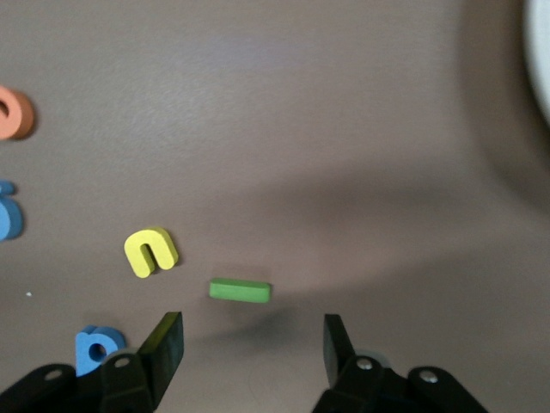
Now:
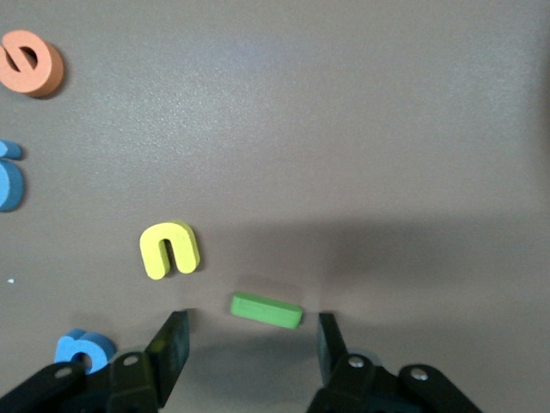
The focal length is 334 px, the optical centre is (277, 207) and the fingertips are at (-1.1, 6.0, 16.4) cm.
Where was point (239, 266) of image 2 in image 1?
[211, 256]
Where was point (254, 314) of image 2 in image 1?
[229, 295]
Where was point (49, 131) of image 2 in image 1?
[32, 166]
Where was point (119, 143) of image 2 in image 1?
[93, 167]
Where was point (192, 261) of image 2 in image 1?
[170, 259]
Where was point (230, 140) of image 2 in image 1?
[185, 151]
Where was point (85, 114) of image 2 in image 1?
[59, 147]
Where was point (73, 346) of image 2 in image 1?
[88, 339]
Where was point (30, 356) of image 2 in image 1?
[57, 351]
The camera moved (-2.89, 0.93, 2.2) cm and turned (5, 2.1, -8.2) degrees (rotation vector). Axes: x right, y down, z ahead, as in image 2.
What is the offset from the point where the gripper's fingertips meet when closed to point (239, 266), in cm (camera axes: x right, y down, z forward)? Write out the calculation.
In image 1: (211, 256)
Lens distortion: small
Without the rotation = (211, 256) rotated by (-5, -2.1, 8.2) degrees = (188, 276)
Shift in x = 188 - 239 = -51 px
Pixels from centre = 188 - 277 = -89 px
Depth = (focal length * move right - pixels from centre * move ahead) / shift = (334 * (-2.89) - (-89) * 2.2) / (-51) = (-965.26 - (-195.8)) / (-51) = -769.46 / (-51) = 15.1 cm
Right of the camera = (x - centre x) * depth / focal length = (239 - 277) * 15.1 / 334 = -1.7 cm
Down from the camera = (y - centre y) * depth / focal length = (266 - 207) * 15.1 / 334 = 2.7 cm
Offset = (right, down, depth) - fingertips = (-1.7, 2.7, 15.1) - (-1.1, 6.0, 16.4) = (-0.6, -3.3, -1.3) cm
Would the fingertips close on that exact spot? no
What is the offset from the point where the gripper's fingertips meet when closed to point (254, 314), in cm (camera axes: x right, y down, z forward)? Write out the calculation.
In image 1: (229, 295)
Lens distortion: small
Without the rotation = (229, 295) rotated by (-5, -2.1, 8.2) degrees = (200, 319)
Shift in x = 200 - 254 = -54 px
Pixels from centre = 200 - 277 = -77 px
Depth = (focal length * move right - pixels from centre * move ahead) / shift = (334 * (-2.89) - (-77) * 2.2) / (-54) = (-965.26 - (-169.4)) / (-54) = -795.86 / (-54) = 14.7 cm
Right of the camera = (x - centre x) * depth / focal length = (254 - 277) * 14.7 / 334 = -1.0 cm
Down from the camera = (y - centre y) * depth / focal length = (314 - 207) * 14.7 / 334 = 4.7 cm
Offset = (right, down, depth) - fingertips = (-1.0, 4.7, 14.7) - (-1.1, 6.0, 16.4) = (0.1, -1.3, -1.7) cm
Would the fingertips close on that exact spot? maybe
